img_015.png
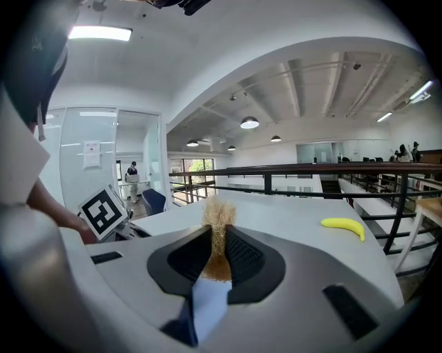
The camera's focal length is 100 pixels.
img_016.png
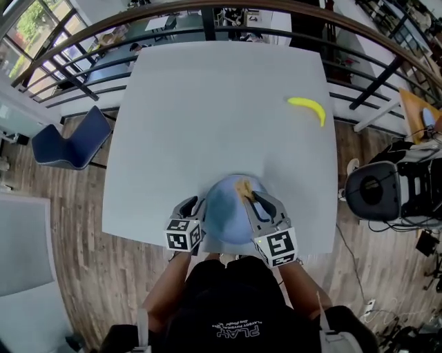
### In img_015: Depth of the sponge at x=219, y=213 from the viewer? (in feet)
approximately 0.4 feet

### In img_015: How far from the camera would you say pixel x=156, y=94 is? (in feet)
approximately 6.3 feet

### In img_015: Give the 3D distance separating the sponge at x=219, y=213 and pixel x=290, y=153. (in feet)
approximately 22.4 feet

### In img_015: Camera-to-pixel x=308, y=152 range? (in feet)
approximately 15.9 feet

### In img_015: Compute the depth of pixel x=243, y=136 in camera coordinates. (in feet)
approximately 22.4 feet

